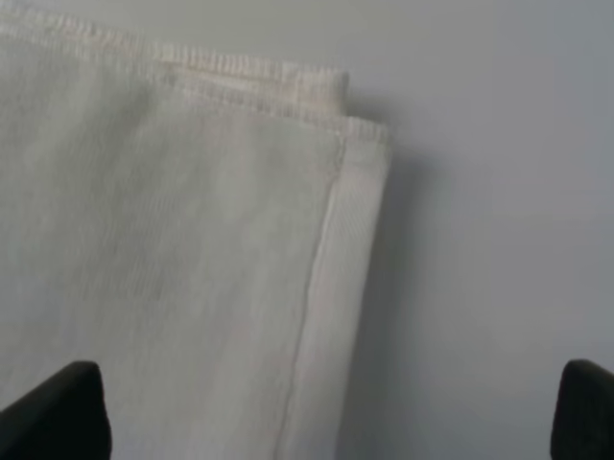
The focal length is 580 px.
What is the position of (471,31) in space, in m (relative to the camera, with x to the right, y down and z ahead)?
(0.068, -0.083, 0.238)

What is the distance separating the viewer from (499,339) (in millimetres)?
221

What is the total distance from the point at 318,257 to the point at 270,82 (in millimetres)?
68

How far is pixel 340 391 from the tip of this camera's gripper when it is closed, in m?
0.091

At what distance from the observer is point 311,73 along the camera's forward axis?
221mm

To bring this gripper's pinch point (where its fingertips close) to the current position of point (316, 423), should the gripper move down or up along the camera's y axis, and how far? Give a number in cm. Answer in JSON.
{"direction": "down", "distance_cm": 3.5}

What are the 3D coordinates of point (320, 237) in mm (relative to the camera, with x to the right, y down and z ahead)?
(6, 1, 213)

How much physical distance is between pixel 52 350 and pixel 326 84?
0.135 meters

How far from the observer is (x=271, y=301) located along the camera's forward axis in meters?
0.206

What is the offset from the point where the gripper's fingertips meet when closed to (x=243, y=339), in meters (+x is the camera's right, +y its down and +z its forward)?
(-0.026, 0.006, 0.082)

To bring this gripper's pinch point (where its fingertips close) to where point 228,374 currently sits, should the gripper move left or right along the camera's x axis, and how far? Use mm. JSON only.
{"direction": "left", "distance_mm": 31}

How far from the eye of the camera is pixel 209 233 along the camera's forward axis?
20.5 centimetres

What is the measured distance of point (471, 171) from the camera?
0.229 m

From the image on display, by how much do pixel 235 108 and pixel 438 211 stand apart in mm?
87

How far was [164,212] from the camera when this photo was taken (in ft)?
0.668

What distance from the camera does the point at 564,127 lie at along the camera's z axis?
24.0cm

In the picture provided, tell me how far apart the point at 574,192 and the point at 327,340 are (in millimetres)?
118

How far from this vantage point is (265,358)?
20.2 cm

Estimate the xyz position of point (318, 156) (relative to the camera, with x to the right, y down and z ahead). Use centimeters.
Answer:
(0.5, -2.9, 21.7)

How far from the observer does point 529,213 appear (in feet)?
0.757

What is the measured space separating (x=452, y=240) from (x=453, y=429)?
2.76 inches

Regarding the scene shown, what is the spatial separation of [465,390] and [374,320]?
4.3 centimetres
